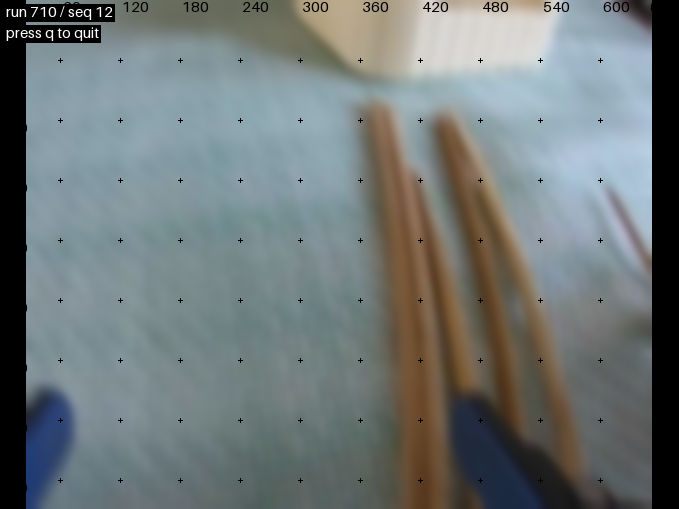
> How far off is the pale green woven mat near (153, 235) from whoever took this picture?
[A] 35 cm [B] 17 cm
[B]
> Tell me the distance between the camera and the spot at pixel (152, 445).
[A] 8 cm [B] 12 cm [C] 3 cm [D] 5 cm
[B]
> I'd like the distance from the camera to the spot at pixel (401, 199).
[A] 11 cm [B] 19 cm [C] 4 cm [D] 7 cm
[B]
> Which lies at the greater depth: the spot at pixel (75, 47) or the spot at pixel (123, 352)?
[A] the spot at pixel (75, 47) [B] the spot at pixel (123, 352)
[A]
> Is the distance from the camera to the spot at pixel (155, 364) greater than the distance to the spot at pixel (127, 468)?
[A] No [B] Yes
[B]
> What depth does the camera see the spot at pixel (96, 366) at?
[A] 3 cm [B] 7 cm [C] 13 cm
[C]
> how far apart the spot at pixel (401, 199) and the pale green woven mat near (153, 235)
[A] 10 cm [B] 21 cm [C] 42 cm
[A]
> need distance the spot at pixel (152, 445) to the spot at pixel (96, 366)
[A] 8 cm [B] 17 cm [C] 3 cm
[C]
